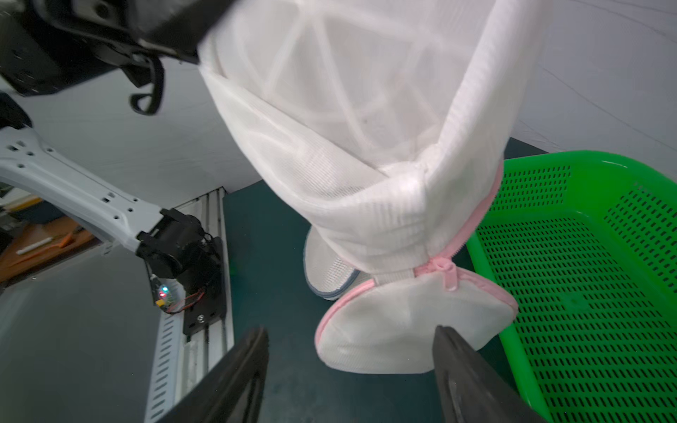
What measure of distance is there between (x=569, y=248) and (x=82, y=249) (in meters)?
1.109

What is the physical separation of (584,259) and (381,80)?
1.459 feet

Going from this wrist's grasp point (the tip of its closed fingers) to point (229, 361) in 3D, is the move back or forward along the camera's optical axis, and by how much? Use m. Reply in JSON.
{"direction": "back", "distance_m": 0.019}

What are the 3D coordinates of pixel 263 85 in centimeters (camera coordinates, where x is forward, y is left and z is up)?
(12.3, 4.3, 5.8)

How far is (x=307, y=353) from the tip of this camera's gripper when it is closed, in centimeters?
30.5

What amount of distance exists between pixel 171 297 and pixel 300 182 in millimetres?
468

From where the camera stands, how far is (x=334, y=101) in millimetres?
122

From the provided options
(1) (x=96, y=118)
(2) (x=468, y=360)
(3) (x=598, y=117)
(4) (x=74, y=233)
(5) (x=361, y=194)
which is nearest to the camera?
(2) (x=468, y=360)

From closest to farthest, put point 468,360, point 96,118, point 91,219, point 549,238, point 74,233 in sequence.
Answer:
point 468,360, point 91,219, point 549,238, point 96,118, point 74,233

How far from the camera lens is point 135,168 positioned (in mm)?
597

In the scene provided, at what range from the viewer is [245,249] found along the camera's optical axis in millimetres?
525

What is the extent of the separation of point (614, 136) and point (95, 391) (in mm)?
975

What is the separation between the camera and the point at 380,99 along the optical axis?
0.390 feet

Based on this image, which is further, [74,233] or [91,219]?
[74,233]

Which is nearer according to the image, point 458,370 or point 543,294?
point 458,370

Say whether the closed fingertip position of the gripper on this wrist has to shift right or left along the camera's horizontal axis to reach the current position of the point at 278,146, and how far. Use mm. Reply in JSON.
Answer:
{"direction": "left", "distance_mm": 36}

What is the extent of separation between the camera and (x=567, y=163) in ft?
1.220

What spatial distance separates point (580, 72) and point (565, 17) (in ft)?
0.316

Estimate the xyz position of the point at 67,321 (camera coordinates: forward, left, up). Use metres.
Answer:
(0.483, 0.569, -0.220)

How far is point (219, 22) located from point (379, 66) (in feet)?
0.284

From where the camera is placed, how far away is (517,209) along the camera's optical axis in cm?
41.2

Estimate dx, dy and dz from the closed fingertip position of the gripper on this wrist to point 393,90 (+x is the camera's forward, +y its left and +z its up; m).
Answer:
(0.021, -0.022, 0.103)

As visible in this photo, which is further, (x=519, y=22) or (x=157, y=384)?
(x=157, y=384)

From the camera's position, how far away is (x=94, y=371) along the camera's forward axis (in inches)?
15.64

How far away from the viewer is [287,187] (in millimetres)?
125

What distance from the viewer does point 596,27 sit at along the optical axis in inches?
15.81

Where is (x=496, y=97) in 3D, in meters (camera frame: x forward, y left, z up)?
(0.092, -0.058, 0.039)
